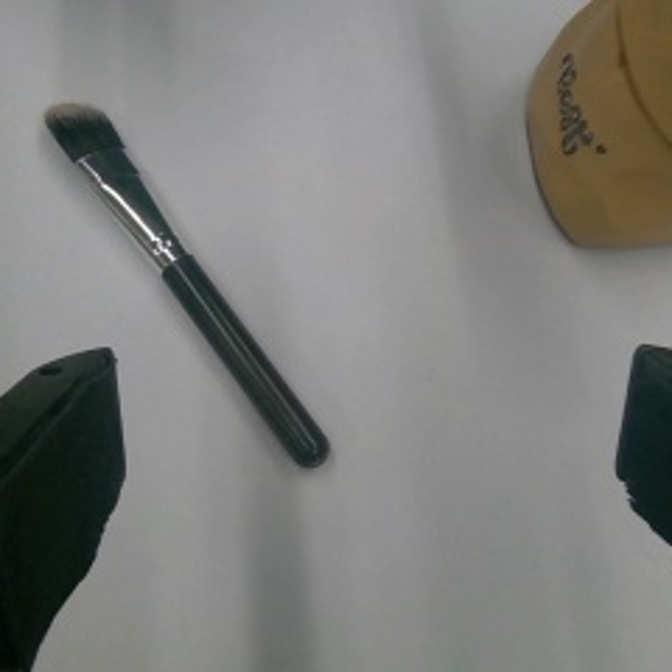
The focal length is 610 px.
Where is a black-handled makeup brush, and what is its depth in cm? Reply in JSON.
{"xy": [79, 124], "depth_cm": 19.6}
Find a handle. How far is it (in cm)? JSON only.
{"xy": [281, 410], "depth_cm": 17.8}
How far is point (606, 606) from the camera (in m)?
0.18
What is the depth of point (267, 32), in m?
0.22
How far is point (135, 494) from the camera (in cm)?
17.6
